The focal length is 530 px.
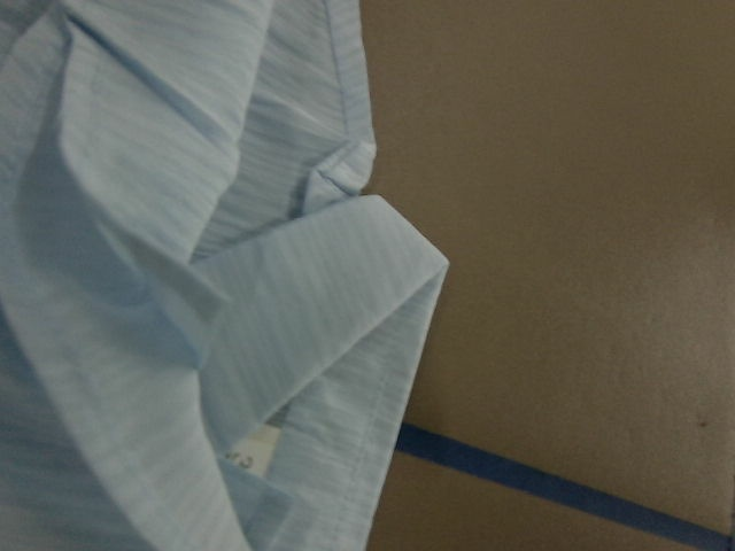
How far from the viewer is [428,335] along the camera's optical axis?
19.8cm

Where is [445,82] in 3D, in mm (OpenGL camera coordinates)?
(32, 82, -226)

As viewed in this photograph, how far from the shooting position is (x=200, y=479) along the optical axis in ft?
0.474

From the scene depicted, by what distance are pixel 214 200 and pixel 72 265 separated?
0.143 feet

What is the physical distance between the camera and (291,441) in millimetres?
163

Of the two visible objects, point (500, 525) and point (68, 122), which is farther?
point (500, 525)

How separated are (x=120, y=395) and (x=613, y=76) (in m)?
0.277

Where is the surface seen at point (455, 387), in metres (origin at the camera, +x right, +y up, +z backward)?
(0.032, -0.043, -0.199)

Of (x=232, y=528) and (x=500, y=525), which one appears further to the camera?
(x=500, y=525)

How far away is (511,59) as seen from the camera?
0.812ft

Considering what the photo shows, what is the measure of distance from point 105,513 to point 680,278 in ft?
0.900

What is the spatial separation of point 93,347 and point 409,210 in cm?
11.8

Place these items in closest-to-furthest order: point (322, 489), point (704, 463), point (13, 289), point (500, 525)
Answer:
point (13, 289)
point (322, 489)
point (500, 525)
point (704, 463)

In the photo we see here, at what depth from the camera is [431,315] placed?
19.6 centimetres

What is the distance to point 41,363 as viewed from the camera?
133 millimetres

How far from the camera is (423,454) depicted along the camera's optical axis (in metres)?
0.188

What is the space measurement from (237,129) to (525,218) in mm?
129

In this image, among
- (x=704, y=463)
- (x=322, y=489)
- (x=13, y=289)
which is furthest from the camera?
(x=704, y=463)

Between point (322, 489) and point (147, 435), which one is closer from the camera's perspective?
point (147, 435)

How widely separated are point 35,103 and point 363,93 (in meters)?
0.109

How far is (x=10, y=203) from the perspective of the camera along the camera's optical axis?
14.1cm

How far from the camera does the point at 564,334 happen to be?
230 mm

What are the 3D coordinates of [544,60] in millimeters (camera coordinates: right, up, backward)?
(85, 104, -258)
